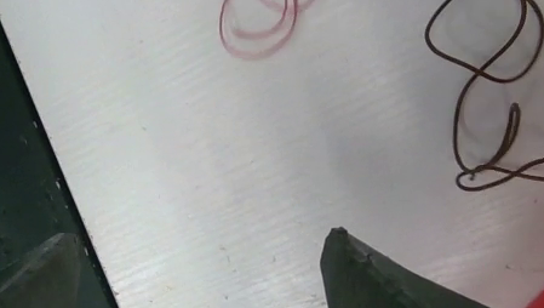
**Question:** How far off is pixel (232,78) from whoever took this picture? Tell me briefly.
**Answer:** From where the picture was taken, pixel (232,78) is about 273 mm away.

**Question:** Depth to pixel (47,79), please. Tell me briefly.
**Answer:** From the viewpoint of this photo, pixel (47,79) is 302 mm away.

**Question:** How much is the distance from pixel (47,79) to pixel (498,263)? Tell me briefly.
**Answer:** The direct distance between pixel (47,79) and pixel (498,263) works out to 260 mm.

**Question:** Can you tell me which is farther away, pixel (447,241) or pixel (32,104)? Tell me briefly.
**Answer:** Checking pixel (447,241) against pixel (32,104), the farther from the camera turns out to be pixel (32,104).

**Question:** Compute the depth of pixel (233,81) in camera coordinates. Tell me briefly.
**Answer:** Looking through the camera, pixel (233,81) is about 273 mm away.

